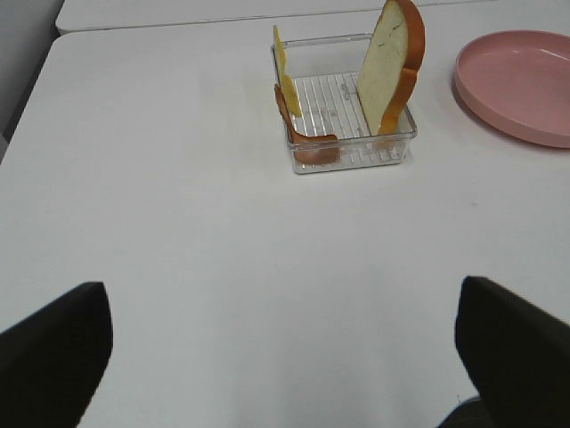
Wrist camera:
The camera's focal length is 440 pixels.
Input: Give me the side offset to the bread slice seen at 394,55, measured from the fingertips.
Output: 11.8 centimeters right.
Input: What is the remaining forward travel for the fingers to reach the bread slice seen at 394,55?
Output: 36.4 centimeters.
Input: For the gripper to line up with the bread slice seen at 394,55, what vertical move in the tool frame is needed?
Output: 4.5 centimeters up.
